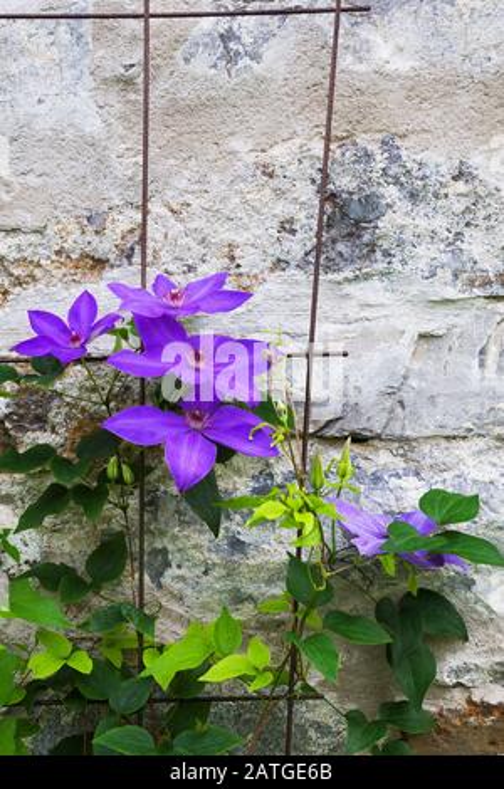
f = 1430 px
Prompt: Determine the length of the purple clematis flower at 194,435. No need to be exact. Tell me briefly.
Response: Looks like 0.14 m.

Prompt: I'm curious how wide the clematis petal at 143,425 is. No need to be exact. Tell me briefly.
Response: 0.03 m or so.

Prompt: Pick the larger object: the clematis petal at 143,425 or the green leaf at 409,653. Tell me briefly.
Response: The green leaf, I'd say.

